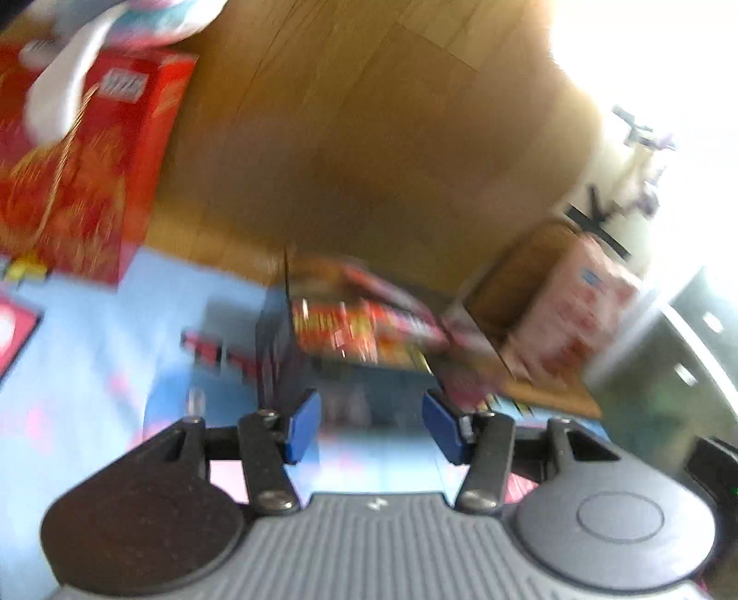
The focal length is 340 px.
From the camera, how far is point (401,213)? Reply in plain English.
=> About 0.358 meters.
From the camera, how far is point (445,105)? Reply in plain English.
=> About 0.272 meters.
From the camera, how far is point (194,402)? Reply in plain English.
=> About 0.205 meters.
From the camera, how far is point (424,363)? Reply in plain English.
=> About 0.235 meters.
From the camera, how far is point (306,164)? Reply in plain English.
=> About 0.304 meters.
